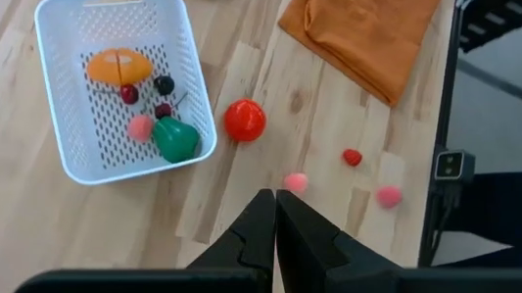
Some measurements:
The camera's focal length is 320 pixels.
Input: If someone behind the camera can't find the pink ball seen at (141, 123), should I say check to the right or left of the red ball seen at (245, 117)?
Output: left
Input: Would lifting the pink ball seen at (141, 123) straight up in the picture leave it on the right side of the image?
Output: no
Input: Suppose the right arm holds the pink ball seen at (141, 123) and the left arm holds the red ball seen at (245, 117), each across its width. Which arm has its fingers farther apart, right arm or left arm?
Output: left arm
Input: To centre the white perforated plastic tub seen at (90, 22) in a zoomed-in view, which direction should the view window pan, left or right?
Output: left
Input: Which would be harder to squeeze onto a nearly full shelf, the red ball seen at (245, 117) or the white perforated plastic tub seen at (90, 22)?
Output: the white perforated plastic tub
Input: If the camera pans steadily, which direction, left or right, keeps the green toy pepper seen at (175, 134) in view the longest?
Output: left
